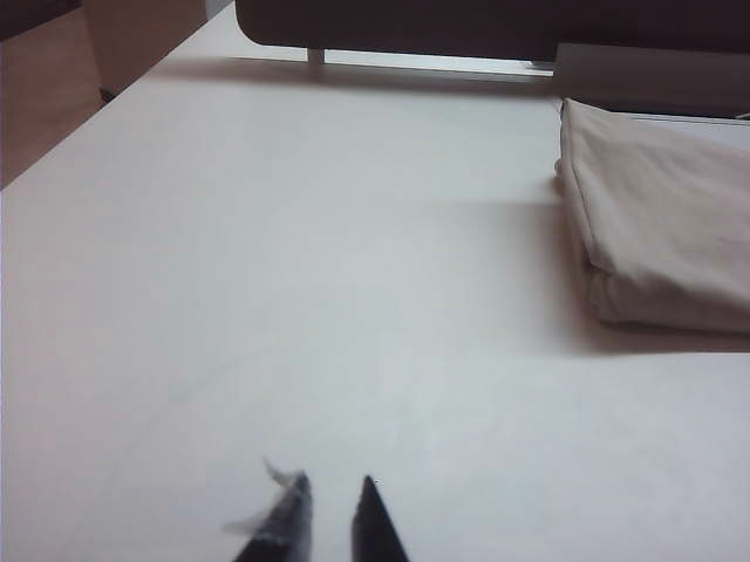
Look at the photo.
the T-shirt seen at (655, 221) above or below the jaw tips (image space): Above.
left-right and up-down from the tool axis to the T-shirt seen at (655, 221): Right by 7 in and down by 2 in.
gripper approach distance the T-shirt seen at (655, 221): 10 in.
